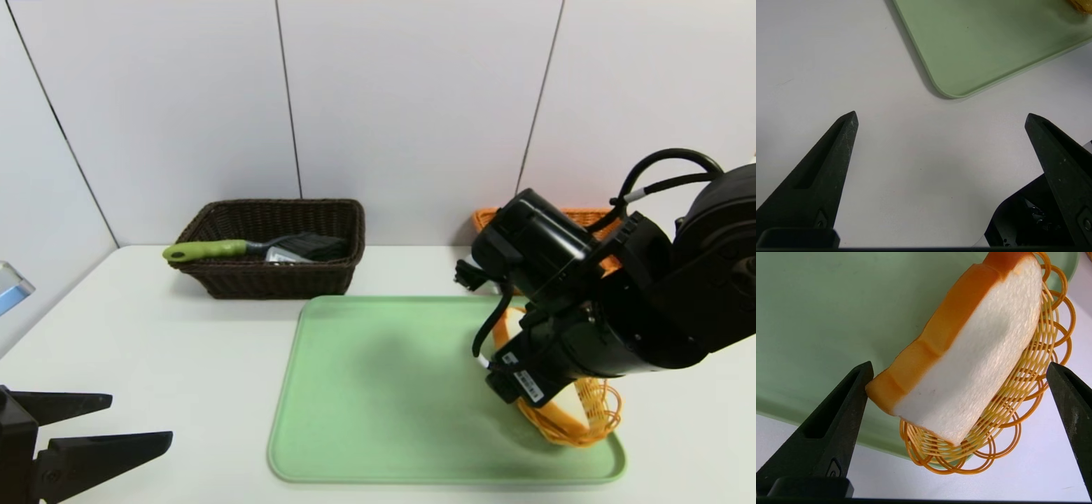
pixel x=914, y=494 z distance from camera (centimeters)	23.9
the bread at x=966, y=346 ↔ the small yellow wicker dish at x=1029, y=392 distance (centimeters)	9.6
true distance pixel x=1091, y=415 to pixel x=892, y=405 (centimeters)	8.6
the bread at x=966, y=346 camera depth (centimeters)	13.5
pixel x=821, y=273/pixel x=1045, y=468 closer to camera	pixel x=821, y=273
depth to the small yellow wicker dish at x=1029, y=392 (centimeters)	19.5
nearest pick (pixel x=813, y=425, pixel x=1064, y=480)	pixel x=813, y=425
pixel x=892, y=405 z distance from camera (centimeters)	11.7
